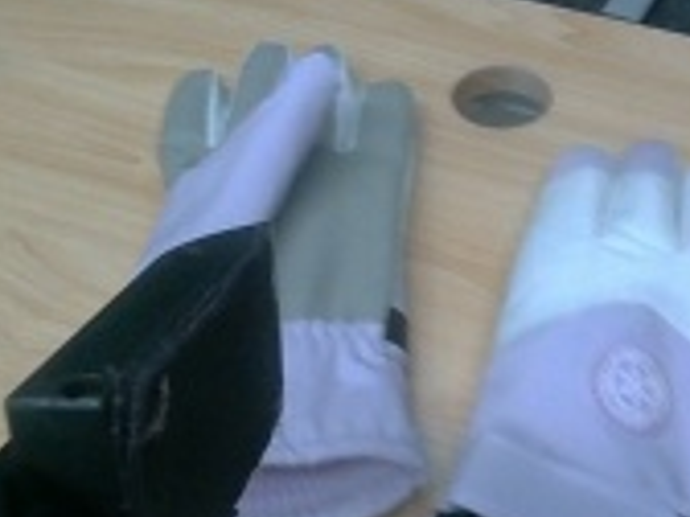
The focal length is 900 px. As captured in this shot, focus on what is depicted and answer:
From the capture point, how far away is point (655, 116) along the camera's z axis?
41.5 centimetres

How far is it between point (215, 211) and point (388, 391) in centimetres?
9.9

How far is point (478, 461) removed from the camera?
0.264 m

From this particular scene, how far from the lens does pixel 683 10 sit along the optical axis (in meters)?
1.460

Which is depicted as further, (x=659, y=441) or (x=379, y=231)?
(x=379, y=231)

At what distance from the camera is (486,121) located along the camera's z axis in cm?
43.2

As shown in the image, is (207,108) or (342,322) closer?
(342,322)

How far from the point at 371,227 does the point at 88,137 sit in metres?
0.170

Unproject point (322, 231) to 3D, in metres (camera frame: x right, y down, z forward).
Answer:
(-0.007, -0.010, 0.352)

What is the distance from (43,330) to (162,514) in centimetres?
32.0

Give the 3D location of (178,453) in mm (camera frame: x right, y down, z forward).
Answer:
(-13, 16, 76)

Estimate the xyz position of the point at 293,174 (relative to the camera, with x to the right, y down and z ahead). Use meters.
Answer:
(-0.018, -0.033, 0.356)

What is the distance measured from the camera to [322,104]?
364 millimetres

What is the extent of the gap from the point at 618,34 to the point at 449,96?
0.104m

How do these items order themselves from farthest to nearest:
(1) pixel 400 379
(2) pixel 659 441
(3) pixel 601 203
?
(3) pixel 601 203, (1) pixel 400 379, (2) pixel 659 441

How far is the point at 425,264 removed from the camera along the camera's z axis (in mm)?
372

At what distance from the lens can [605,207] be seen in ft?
1.091

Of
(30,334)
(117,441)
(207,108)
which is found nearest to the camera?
(117,441)

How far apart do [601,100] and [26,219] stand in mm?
269

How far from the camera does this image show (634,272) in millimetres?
303

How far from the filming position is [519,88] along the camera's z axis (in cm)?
45.1

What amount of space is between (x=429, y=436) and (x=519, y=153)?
15.3 centimetres

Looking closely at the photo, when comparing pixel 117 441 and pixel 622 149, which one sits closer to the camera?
pixel 117 441
